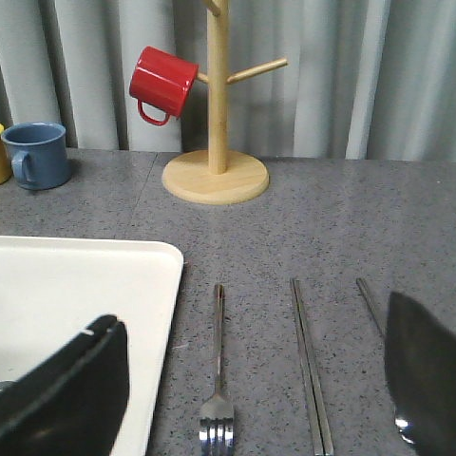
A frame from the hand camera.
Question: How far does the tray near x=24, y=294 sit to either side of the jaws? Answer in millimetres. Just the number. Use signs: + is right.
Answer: -217

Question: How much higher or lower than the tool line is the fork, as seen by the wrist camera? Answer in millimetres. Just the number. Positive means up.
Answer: -183

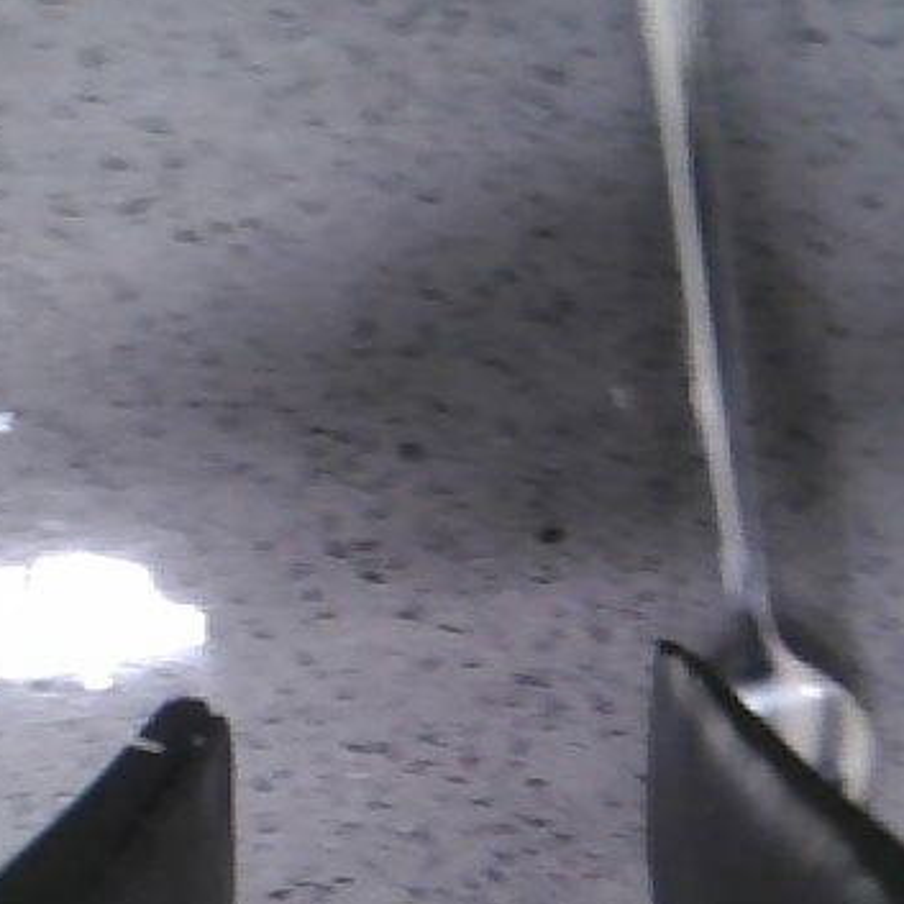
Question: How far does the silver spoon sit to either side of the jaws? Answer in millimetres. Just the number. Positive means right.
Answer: +63

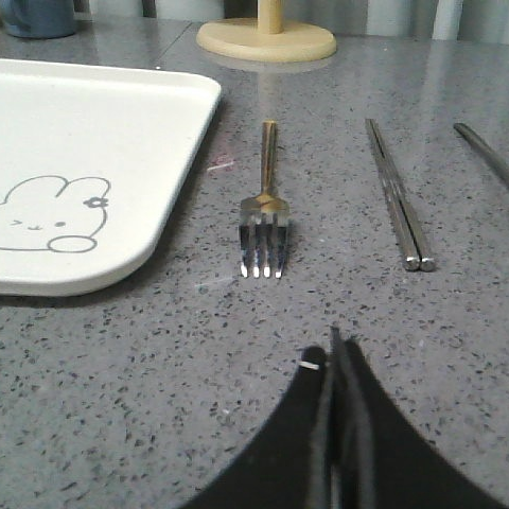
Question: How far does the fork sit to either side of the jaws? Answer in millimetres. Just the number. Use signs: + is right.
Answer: -31

